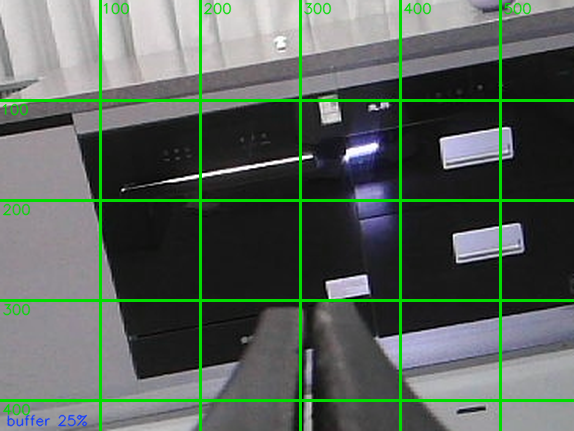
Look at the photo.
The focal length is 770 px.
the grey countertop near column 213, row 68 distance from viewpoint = 5.7 ft
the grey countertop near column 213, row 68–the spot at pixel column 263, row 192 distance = 1.0 ft
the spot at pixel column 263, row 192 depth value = 5.8 ft
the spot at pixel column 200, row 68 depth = 5.8 ft
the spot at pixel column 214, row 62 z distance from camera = 5.9 ft
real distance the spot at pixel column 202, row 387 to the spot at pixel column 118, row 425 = 0.7 ft
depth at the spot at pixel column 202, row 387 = 6.3 ft
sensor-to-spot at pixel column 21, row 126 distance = 5.6 ft
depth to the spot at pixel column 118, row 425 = 6.4 ft
